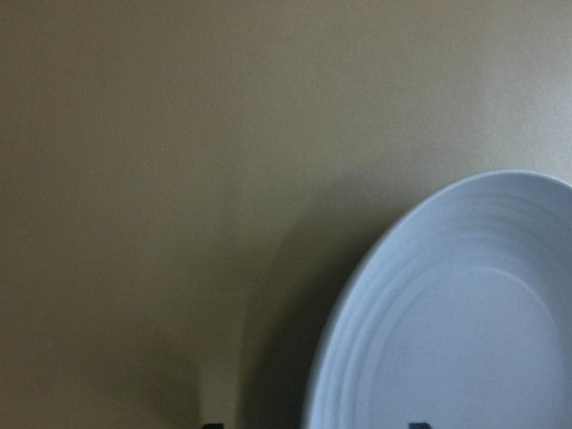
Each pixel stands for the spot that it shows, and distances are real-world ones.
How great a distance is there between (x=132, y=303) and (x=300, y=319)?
6.7 cm

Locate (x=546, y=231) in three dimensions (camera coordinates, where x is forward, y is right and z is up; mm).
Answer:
(218, 137, -7)

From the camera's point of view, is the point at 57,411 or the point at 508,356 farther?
the point at 508,356

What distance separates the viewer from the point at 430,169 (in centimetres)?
20.8

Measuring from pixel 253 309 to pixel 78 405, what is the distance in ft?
0.23

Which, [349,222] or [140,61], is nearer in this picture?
[140,61]

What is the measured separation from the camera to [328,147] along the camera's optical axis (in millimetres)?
185

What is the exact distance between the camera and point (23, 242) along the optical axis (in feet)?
0.45

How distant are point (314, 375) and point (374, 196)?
0.278 feet

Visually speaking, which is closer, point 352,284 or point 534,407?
point 352,284

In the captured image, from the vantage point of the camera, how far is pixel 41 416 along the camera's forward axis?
0.14 m

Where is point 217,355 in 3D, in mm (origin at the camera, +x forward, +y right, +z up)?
(160, -26, -53)

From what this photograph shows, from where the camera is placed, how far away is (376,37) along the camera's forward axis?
0.20 metres

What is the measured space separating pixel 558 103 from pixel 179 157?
0.23 m

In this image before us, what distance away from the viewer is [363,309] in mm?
174

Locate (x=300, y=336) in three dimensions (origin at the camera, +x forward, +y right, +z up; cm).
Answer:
(17.4, 0.6, -5.0)

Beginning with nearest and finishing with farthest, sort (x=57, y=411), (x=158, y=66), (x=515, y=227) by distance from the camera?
(x=57, y=411), (x=158, y=66), (x=515, y=227)

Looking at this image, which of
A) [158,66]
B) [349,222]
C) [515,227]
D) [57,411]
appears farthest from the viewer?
[515,227]

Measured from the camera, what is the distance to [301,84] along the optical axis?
7.18 inches

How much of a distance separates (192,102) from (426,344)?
5.95 inches

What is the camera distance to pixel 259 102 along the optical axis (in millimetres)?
174

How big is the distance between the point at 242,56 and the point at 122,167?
67 millimetres

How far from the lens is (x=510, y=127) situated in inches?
9.14
